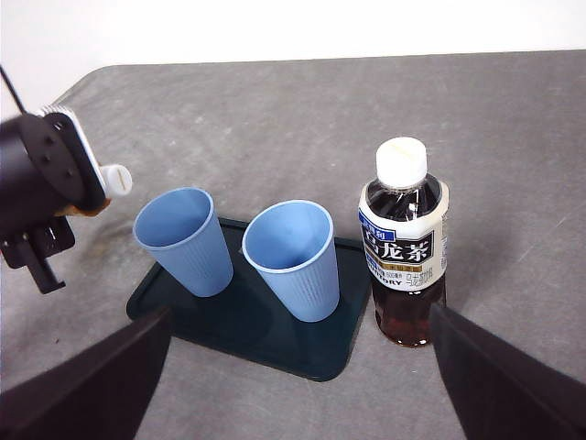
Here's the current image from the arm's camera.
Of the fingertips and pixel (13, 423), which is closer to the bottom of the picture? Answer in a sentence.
Pixel (13, 423) is closer to the bottom edge than the fingertips.

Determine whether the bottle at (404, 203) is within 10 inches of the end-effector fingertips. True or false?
true

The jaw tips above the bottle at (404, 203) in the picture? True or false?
False.

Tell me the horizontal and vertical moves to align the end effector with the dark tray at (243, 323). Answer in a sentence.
The sideways and vertical offset from the gripper's axis to the dark tray at (243, 323) is 2.4 inches left and 7.3 inches down.

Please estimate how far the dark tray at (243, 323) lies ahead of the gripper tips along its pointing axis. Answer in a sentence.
Only counting the approach direction, the dark tray at (243, 323) is forward of the fingertip plane by 10.2 inches.

